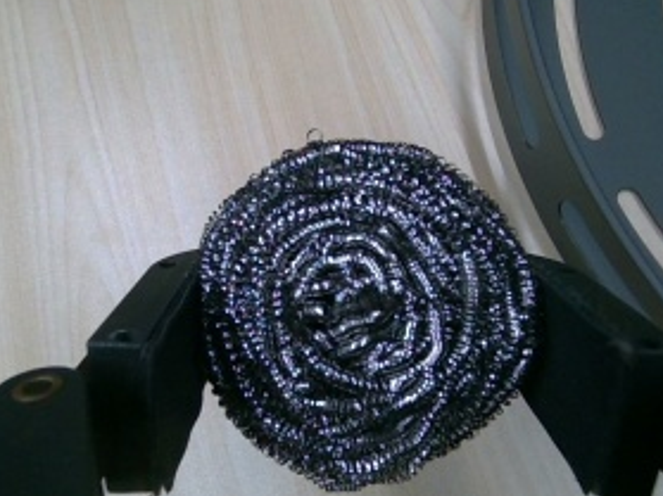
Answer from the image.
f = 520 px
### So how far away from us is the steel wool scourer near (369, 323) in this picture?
7.1 cm

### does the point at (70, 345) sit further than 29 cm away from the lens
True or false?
False

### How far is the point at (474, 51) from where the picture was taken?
20.2 cm

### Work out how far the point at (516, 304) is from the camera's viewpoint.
7.6 cm

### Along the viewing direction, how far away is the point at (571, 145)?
15.7 cm

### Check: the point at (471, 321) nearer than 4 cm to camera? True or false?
False

